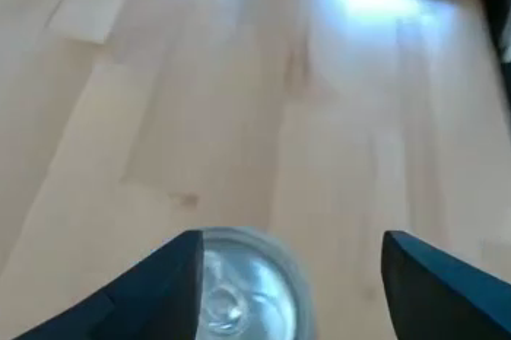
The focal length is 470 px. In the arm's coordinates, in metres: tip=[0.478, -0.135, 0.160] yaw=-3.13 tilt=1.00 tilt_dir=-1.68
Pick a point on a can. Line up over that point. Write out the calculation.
Can: pixel (254, 337)
Going straight down, the gripper lands at: (258, 309)
Offset right in the picture: about -0.001 m
Offset up in the picture: about -0.008 m
Picture right, in the arm's axes = (cos(yaw), sin(yaw)) = (cos(-3.13), sin(-3.13)) = (-1.000, -0.012)
Picture up, in the arm's axes = (-sin(yaw), cos(yaw)) = (0.012, -1.000)
Move = offset right * picture right + offset up * picture up = -0.001 * (-1.000, -0.012) + (-0.008) * (0.012, -1.000) = (0.001, 0.008) m
Target = tip + move = (0.478, -0.135) + (0.001, 0.008) = (0.479, -0.127) m
Distance to move = sqrt(0.001^2 + 0.008^2) = 0.008 m
Lined up before moving (within 0.02 m)? 0.008 < 0.02, so yes
